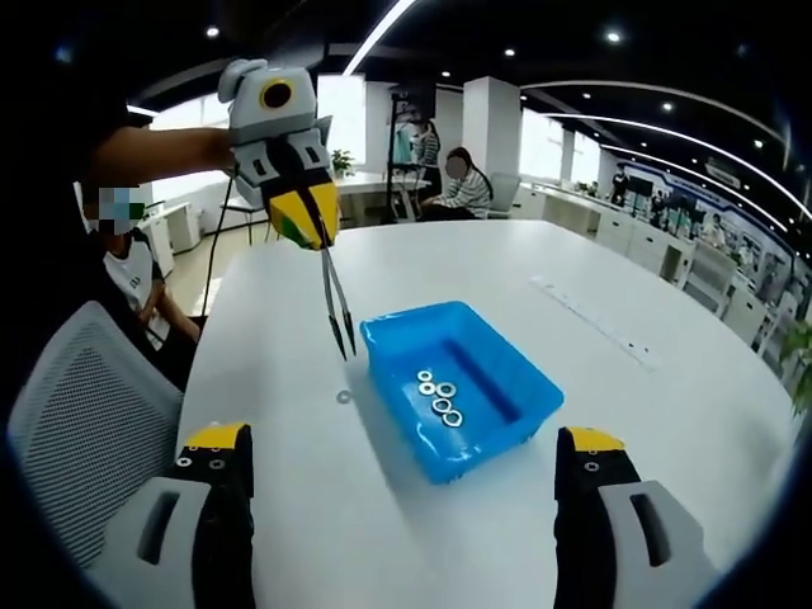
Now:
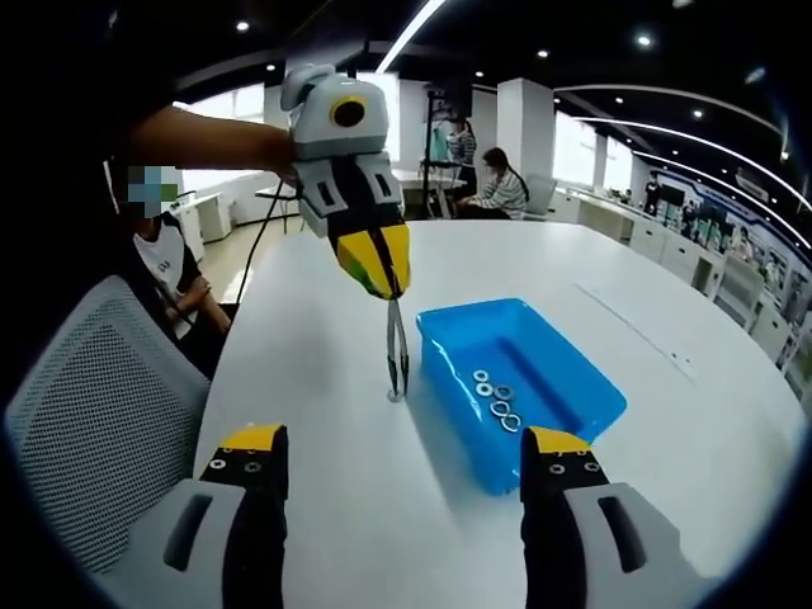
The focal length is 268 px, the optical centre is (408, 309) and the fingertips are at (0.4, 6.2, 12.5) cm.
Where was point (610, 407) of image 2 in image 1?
[549, 401]
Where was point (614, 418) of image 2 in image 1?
[552, 411]
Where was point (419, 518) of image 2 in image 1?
[369, 509]
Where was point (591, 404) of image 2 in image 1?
[531, 398]
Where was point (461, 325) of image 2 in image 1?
[405, 329]
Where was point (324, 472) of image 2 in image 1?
[285, 471]
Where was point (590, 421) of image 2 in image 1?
[529, 415]
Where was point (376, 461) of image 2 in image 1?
[329, 458]
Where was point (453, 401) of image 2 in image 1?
[397, 401]
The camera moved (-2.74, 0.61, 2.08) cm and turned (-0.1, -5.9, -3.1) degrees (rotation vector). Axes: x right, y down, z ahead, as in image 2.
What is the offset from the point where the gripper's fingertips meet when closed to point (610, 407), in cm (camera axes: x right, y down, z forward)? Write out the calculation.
In image 1: (549, 401)
Lens distortion: too large to triangulate
Estimated depth ≈ 15.4 cm
Right of the camera ≈ 15.7 cm
Down from the camera ≈ 7.6 cm
From the fingertips = (right, down, depth) - fingertips = (15.7, 7.6, 15.4) - (0.4, 6.2, 12.5) = (15.3, 1.4, 2.9) cm
Would closing now pinch that exact spot? no
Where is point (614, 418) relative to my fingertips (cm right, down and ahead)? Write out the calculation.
In image 1: (552, 411)
Lens distortion: too large to triangulate
Estimated depth ≈ 13.8 cm
Right of the camera ≈ 14.8 cm
Down from the camera ≈ 7.7 cm
From the fingertips = (right, down, depth) - fingertips = (14.8, 7.7, 13.8) - (0.4, 6.2, 12.5) = (14.4, 1.5, 1.3) cm
Would closing now pinch that exact spot? no
